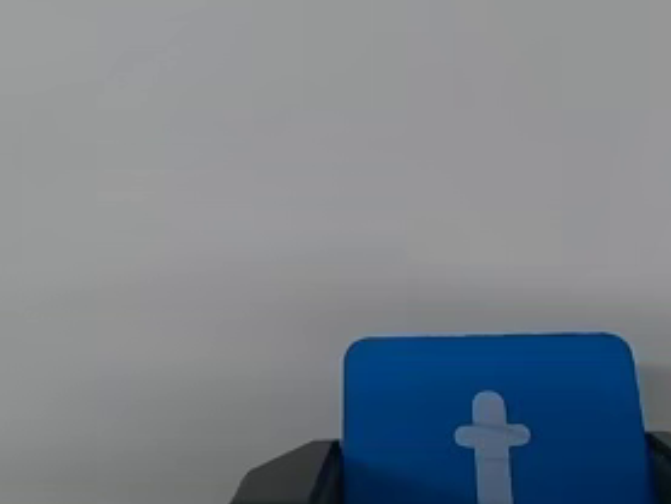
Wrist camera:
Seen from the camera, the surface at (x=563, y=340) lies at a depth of 4 inches.
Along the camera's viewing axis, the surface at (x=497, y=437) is 4 inches out.
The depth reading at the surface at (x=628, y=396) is 4 inches.
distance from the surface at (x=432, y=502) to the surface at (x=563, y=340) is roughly 1 inch
